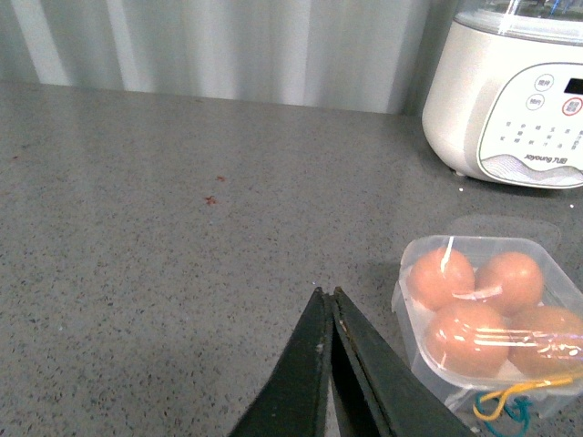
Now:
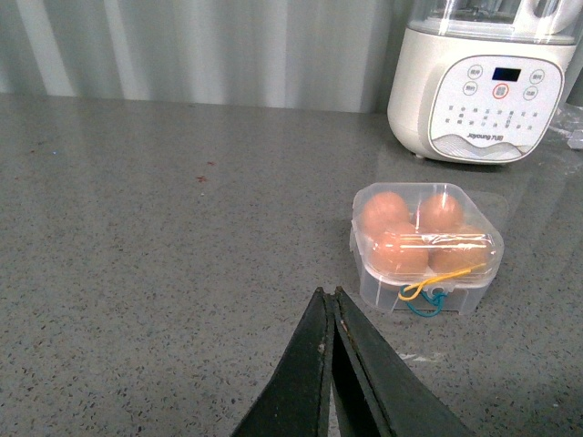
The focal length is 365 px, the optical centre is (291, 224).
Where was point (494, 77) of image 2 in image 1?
[566, 90]
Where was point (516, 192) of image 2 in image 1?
[577, 225]
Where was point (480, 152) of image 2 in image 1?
[537, 176]
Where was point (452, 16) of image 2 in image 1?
[517, 11]
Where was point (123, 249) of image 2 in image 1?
[113, 305]
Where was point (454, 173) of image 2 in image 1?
[502, 197]
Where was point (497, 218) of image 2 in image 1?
[562, 262]
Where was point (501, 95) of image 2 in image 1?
[572, 111]
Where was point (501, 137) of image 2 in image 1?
[565, 160]
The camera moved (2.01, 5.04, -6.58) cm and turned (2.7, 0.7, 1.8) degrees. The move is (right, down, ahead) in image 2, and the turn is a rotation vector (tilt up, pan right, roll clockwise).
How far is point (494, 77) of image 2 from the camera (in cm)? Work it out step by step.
Match in image 1: (566, 90)
Lens distortion: small
Without the rotation = (566, 90) rotated by (-2.7, -0.7, -1.8) degrees = (551, 102)
Shift in x = 551 − 494 = 57 px
Pixels from centre = 551 − 291 = 260 px
Depth = (focal length × move right − pixels from centre × move ahead) / shift = (365 × 2.01 − 260 × (-6.58)) / 57 = (733.65 − (-1710.8)) / 57 = 2444.45 / 57 = 42.9 cm
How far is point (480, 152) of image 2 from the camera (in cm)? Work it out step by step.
Match in image 1: (537, 176)
Lens distortion: small
Without the rotation = (537, 176) rotated by (-2.7, -0.7, -1.8) degrees = (528, 186)
Shift in x = 528 − 480 = 48 px
Pixels from centre = 528 − 291 = 237 px
Depth = (focal length × move right − pixels from centre × move ahead) / shift = (365 × 2.01 − 237 × (-6.58)) / 48 = (733.65 − (-1559.46)) / 48 = 2293.11 / 48 = 47.8 cm
